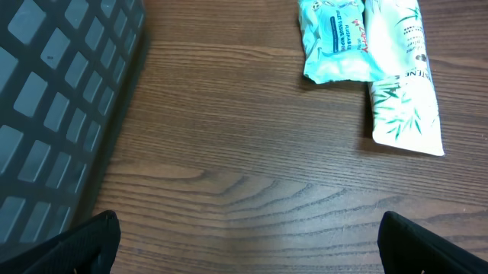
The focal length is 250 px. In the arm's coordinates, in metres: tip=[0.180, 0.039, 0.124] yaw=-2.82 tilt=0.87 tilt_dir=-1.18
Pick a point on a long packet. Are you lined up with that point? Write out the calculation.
Long packet: at (402, 94)
Spot straight below the gripper: (256, 236)
Gap right in the picture ≈ 0.137 m
Gap up in the picture ≈ 0.120 m
Picture right, in the arm's axes = (cos(yaw), sin(yaw)) = (cos(-2.82), sin(-2.82)) = (-0.949, -0.316)
Picture up, in the arm's axes = (-sin(yaw), cos(yaw)) = (0.316, -0.949)
Move = gap right × picture right + gap up × picture up = 0.137 × (-0.949, -0.316) + 0.120 × (0.316, -0.949) = (-0.092, -0.157) m
Goal = tip + move = (0.180, 0.039) + (-0.092, -0.157) = (0.088, -0.118) m
Distance to move = √((-0.092)² + (-0.157)²) = 0.182 m
Lined up (within 0.02 m)? 0.182 ≥ 0.02, so no
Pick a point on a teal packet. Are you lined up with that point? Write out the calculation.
Teal packet: at (339, 61)
Spot straight below the gripper: (256, 236)
Gap right in the picture ≈ 0.086 m
Gap up in the picture ≈ 0.160 m
Picture right, in the arm's axes = (cos(yaw), sin(yaw)) = (cos(-2.82), sin(-2.82)) = (-0.949, -0.316)
Picture up, in the arm's axes = (-sin(yaw), cos(yaw)) = (0.316, -0.949)
Move = gap right × picture right + gap up × picture up = 0.086 × (-0.949, -0.316) + 0.160 × (0.316, -0.949) = (-0.031, -0.179) m
Goal = tip + move = (0.180, 0.039) + (-0.031, -0.179) = (0.149, -0.140) m
Distance to move = √((-0.031)² + (-0.179)²) = 0.182 m
Lined up (within 0.02 m)? 0.182 ≥ 0.02, so no
